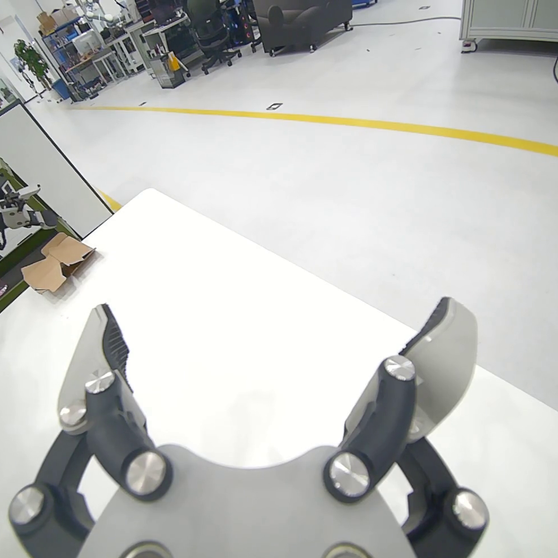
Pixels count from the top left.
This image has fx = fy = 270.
Question: Would a 220 millimeters slot accommodate the brown carton at 64,254 widthwise?
Answer: Yes

Question: Along the viewing direction, how far away is the brown carton at 64,254, in millimeters?
Answer: 596

